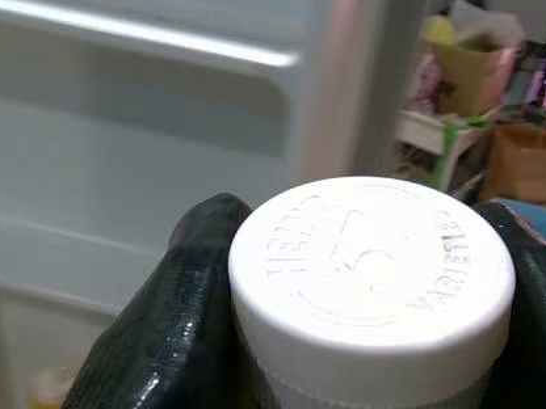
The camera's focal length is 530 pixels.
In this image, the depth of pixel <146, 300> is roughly 6.5 cm.
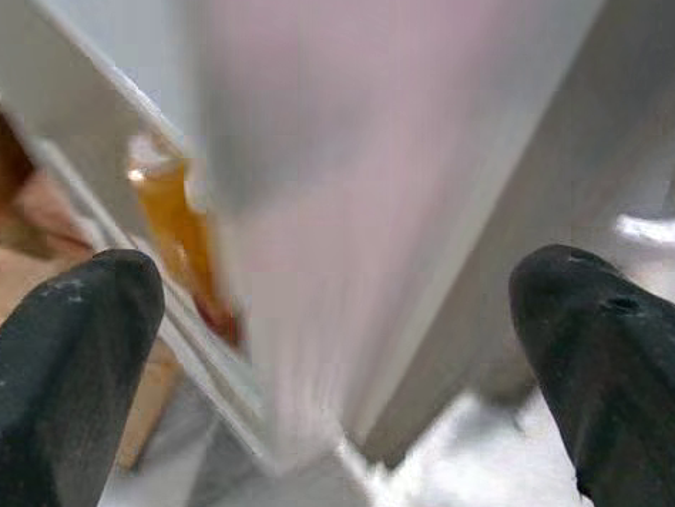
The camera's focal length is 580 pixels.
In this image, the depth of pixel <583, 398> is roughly 8.2 cm.
